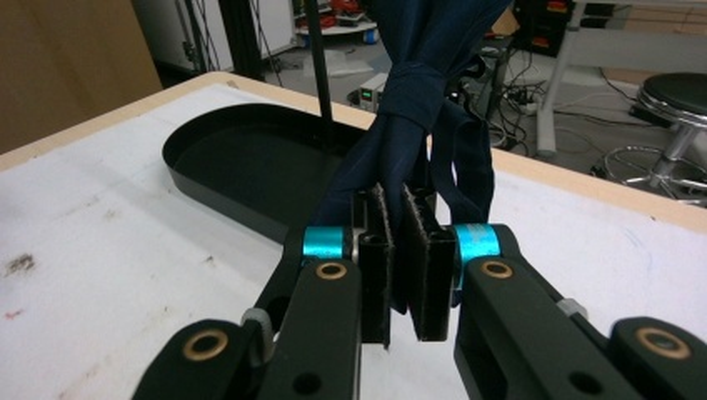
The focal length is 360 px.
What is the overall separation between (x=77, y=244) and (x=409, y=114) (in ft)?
1.101

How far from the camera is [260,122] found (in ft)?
1.495

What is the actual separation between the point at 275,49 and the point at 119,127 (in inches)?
90.07

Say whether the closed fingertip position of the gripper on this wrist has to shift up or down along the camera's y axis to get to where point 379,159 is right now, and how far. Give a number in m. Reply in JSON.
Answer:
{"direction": "up", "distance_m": 0.018}

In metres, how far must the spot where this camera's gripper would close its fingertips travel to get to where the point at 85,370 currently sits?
0.233

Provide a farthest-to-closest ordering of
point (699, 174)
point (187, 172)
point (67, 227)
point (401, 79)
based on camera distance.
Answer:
1. point (699, 174)
2. point (187, 172)
3. point (67, 227)
4. point (401, 79)

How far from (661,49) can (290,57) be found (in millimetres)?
2063

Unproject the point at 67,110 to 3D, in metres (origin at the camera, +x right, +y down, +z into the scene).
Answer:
(-1.232, -0.383, 1.551)

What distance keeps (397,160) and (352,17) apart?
2.926 metres

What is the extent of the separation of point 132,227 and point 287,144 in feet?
0.592

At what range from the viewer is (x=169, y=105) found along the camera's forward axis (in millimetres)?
520

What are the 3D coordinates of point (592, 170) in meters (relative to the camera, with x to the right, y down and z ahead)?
(0.935, -0.112, 1.404)

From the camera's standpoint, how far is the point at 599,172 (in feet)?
4.558

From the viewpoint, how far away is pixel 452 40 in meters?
0.098

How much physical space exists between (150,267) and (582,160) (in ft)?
5.620

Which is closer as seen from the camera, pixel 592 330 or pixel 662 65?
pixel 592 330

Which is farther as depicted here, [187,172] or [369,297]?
[187,172]

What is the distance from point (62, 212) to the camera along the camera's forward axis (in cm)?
34.4

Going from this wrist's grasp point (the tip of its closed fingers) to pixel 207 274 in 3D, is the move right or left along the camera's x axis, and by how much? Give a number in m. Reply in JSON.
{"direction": "left", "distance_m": 0.122}

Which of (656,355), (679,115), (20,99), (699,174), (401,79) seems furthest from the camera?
(20,99)

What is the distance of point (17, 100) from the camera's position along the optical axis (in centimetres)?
141.0

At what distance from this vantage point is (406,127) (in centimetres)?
10.2

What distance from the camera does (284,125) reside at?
1.465 ft

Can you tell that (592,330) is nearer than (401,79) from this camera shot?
Yes

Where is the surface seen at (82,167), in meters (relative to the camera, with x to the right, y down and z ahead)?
(-0.303, -0.036, 0.403)

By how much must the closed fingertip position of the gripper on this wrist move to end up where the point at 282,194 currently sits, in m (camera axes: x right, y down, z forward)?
(-0.078, -0.012, 0.242)

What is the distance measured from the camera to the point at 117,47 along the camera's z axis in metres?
1.604
